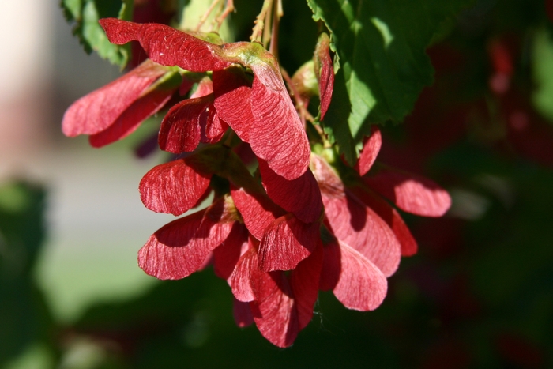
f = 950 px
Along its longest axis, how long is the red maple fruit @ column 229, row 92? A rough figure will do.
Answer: My estimate is 0.04 meters.
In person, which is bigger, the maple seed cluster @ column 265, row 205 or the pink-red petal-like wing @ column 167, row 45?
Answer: The maple seed cluster is the larger one.
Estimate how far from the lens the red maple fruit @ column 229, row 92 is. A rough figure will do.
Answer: Around 0.15 meters.
